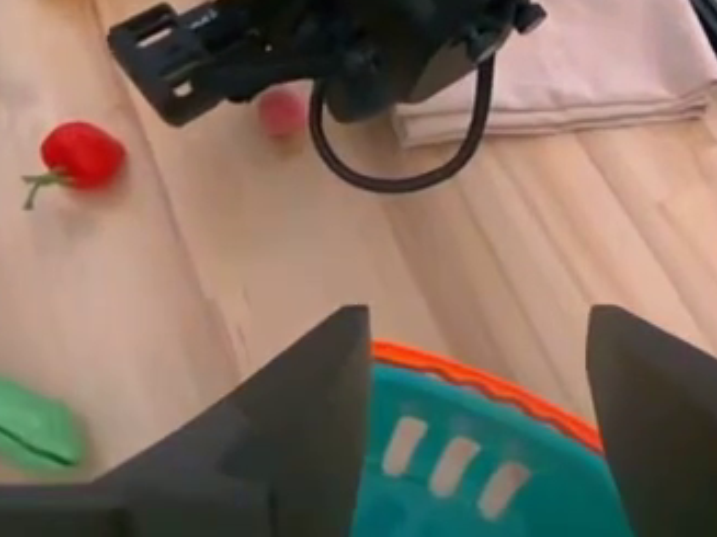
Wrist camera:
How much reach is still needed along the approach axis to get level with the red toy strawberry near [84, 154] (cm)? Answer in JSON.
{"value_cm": 28.3}
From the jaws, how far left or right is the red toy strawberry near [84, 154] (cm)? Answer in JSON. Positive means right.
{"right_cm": -20.0}
